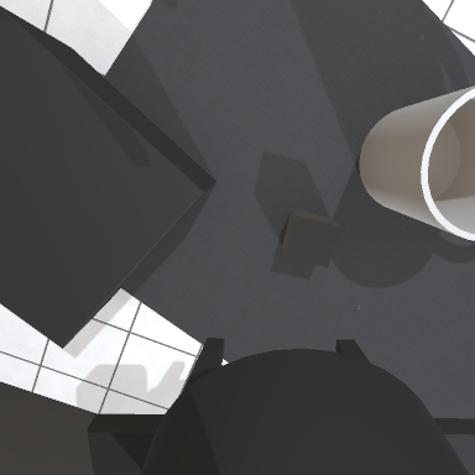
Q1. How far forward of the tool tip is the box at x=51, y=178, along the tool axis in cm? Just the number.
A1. 4.8

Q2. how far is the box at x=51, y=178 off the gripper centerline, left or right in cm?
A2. left: 11.2

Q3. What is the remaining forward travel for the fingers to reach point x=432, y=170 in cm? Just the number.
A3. 11.2

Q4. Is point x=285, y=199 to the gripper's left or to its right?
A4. right

